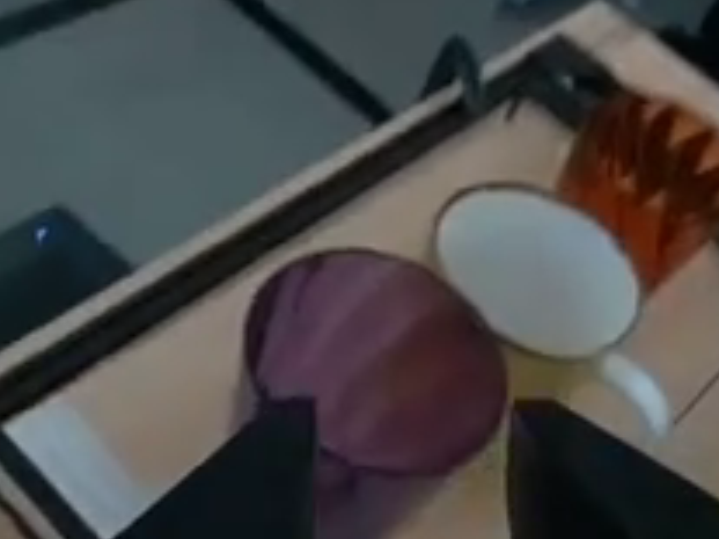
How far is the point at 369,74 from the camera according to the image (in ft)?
8.02

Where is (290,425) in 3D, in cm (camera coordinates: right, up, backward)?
(-0.6, -1.4, -9.9)

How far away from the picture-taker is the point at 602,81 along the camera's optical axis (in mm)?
1005

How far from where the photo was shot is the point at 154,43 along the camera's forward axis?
2.27m

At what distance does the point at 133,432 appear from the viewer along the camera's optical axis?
0.51 metres

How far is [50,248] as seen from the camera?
3.916 feet

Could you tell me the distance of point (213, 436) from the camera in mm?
517

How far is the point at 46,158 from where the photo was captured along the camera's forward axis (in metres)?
1.99

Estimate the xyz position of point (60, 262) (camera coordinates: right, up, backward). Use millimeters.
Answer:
(-317, 7, -1181)

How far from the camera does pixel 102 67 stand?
2177 mm

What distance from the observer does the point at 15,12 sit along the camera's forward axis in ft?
7.21

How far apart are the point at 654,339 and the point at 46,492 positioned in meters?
0.52

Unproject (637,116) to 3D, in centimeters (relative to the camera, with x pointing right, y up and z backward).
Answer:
(14.8, 8.2, -60.6)
